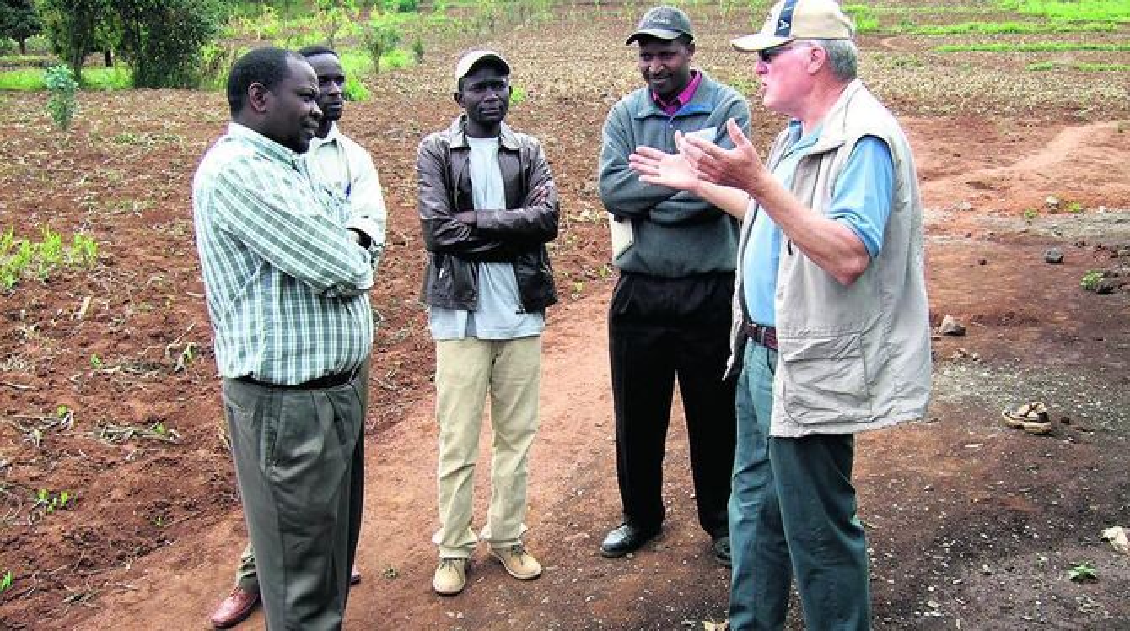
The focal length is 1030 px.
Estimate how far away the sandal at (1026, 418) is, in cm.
513.7
